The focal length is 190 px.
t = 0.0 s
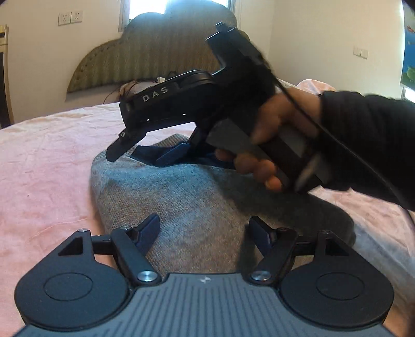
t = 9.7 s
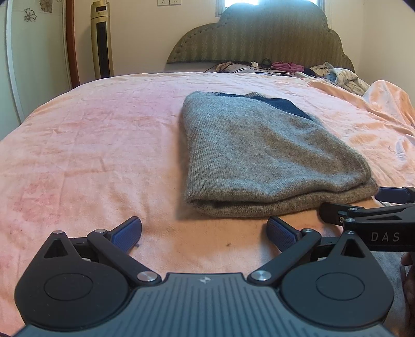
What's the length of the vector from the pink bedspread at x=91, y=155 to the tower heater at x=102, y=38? 1.156 m.
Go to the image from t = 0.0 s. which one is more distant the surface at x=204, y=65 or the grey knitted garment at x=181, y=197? The surface at x=204, y=65.
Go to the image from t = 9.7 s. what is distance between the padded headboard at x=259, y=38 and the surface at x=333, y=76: 0.650 m.
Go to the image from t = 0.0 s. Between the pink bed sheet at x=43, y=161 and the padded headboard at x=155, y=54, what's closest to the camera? The pink bed sheet.
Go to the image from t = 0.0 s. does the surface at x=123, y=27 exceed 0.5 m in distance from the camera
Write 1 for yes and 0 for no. 1
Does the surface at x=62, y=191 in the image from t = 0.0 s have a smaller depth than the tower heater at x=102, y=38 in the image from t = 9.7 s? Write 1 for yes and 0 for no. 1
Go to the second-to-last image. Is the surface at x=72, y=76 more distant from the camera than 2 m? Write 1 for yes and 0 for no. 0
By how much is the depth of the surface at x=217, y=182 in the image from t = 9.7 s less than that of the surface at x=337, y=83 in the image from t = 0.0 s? 1.404 m.
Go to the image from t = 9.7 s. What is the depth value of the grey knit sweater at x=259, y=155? 0.184 m.
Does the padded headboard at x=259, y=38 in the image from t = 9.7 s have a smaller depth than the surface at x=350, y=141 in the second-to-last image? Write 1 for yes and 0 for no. 0
